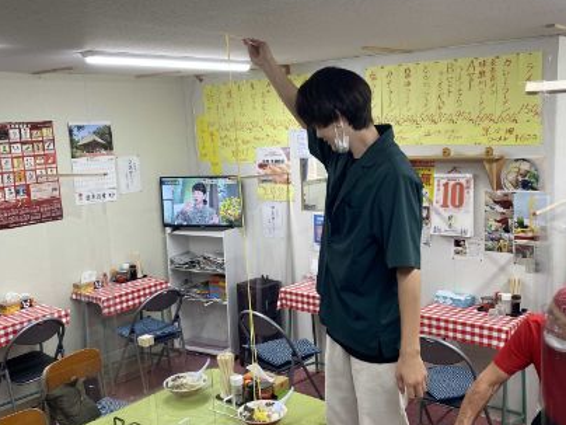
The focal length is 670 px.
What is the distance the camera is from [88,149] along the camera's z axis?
5173mm

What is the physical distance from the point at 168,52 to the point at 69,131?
63.2 inches

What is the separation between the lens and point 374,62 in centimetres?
458

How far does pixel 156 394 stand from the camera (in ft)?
10.3

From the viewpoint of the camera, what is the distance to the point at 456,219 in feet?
14.3

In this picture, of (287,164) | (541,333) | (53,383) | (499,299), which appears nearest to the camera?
(541,333)

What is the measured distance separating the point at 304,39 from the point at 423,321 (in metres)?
1.84

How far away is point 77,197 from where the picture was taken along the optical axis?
5.12 meters

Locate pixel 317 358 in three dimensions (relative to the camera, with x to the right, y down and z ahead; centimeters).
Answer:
(25, 107, 486)

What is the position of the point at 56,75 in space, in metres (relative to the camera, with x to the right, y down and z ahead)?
(-1.65, -1.00, 4.89)

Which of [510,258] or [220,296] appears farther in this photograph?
[220,296]

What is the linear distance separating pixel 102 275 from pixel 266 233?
136 centimetres

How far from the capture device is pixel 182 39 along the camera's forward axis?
10.7ft

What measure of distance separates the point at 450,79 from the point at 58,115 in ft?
9.26

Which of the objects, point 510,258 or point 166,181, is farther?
point 166,181

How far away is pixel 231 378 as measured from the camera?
2984 mm

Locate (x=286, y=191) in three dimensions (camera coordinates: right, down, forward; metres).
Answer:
(0.03, -0.17, 5.30)

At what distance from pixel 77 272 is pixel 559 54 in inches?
144

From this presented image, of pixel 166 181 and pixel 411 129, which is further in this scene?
pixel 166 181

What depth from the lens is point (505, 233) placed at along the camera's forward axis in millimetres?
4164

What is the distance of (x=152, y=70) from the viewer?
15.8 feet

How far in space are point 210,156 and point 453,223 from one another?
92.7 inches

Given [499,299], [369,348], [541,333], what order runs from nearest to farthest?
[541,333], [369,348], [499,299]
